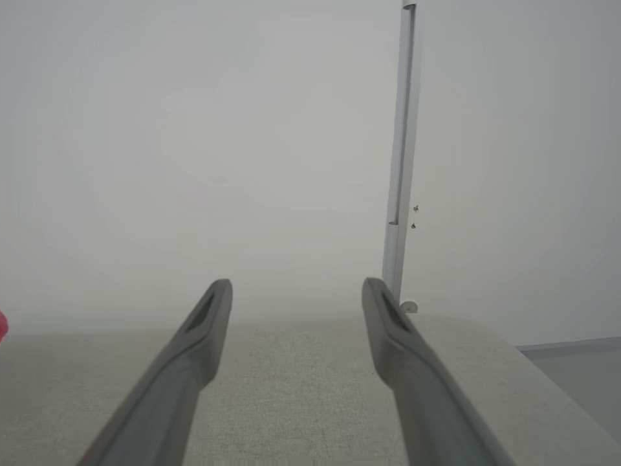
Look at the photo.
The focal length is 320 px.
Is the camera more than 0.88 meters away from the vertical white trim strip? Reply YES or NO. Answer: NO
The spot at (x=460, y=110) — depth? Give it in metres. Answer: 0.623
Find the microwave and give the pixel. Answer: Not found
